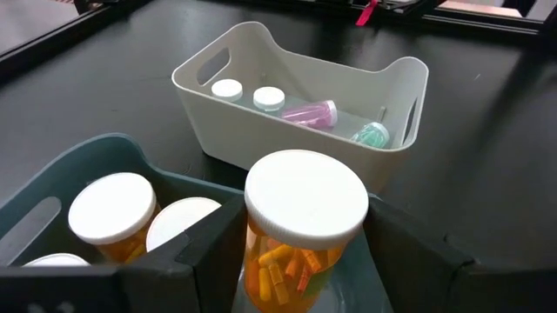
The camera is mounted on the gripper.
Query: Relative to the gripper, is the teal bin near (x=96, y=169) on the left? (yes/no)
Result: Yes
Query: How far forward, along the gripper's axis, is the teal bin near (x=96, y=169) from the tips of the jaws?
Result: 6.8 cm
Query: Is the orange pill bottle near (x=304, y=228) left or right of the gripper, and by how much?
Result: 0.3 cm left
